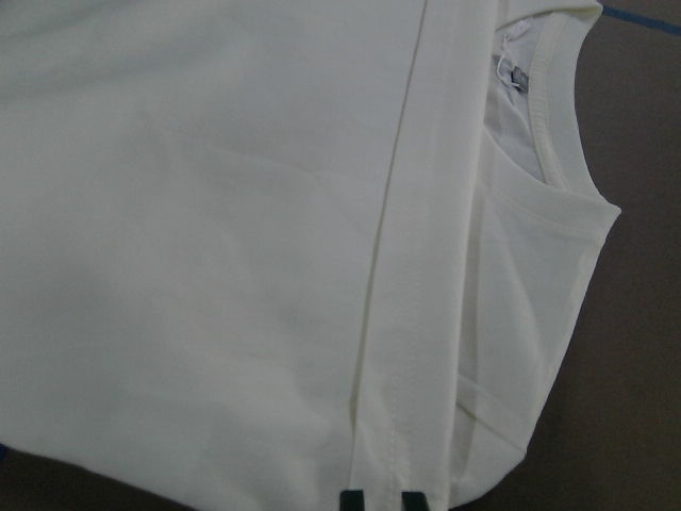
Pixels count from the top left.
Query: Tell me if point [327, 491] is farther away than point [113, 236]. (Y/N)
Result: N.
Query: What is the depth value of point [429, 54], in cm?
Result: Point [429, 54] sits about 29.2 cm away.
Query: What is the distance between the camera and point [115, 400], in cm?
Result: Point [115, 400] sits about 18.1 cm away.
